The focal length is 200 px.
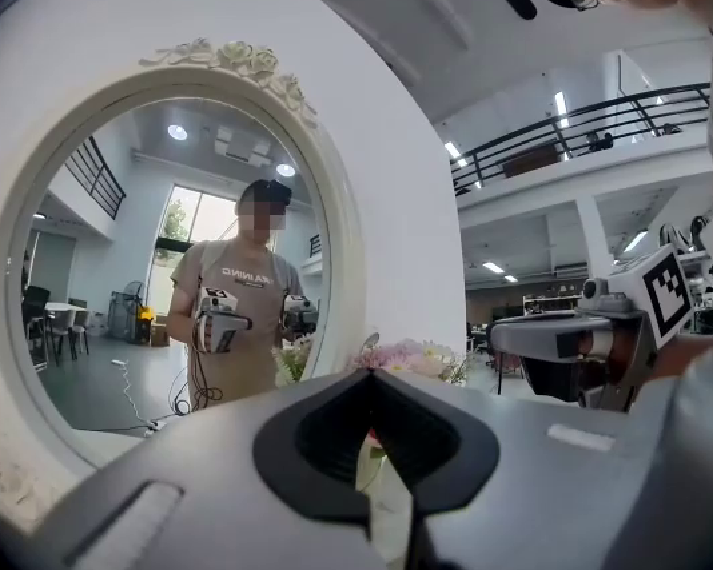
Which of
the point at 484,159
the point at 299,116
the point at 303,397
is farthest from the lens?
the point at 484,159

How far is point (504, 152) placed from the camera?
2266 millimetres

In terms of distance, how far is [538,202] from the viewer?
1732mm

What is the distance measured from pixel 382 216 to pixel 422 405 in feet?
1.244

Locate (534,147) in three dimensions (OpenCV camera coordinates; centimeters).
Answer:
(259.8, -200.6, 194.7)

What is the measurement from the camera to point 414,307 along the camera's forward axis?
451 millimetres

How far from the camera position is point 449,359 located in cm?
24.4

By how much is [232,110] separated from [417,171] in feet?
1.702

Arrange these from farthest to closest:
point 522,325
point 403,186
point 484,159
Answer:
point 484,159 → point 403,186 → point 522,325

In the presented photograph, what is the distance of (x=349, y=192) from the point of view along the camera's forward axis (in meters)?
0.308

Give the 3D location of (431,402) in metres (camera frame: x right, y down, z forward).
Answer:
(0.028, 0.045, 0.067)

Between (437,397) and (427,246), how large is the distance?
52.0 cm

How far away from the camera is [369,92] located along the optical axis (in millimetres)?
426

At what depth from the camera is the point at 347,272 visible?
29.9 centimetres

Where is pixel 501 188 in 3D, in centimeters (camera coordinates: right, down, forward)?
(183.0, -121.3, 204.1)

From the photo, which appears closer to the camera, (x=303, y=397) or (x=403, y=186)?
(x=303, y=397)

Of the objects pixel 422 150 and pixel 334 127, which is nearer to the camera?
pixel 334 127

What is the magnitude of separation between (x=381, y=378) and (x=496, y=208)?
2931mm

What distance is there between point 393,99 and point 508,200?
2.380 m

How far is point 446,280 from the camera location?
2.043 ft

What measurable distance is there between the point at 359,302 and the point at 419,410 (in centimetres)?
24.1

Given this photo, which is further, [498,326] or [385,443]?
[498,326]

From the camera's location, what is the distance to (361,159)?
367mm
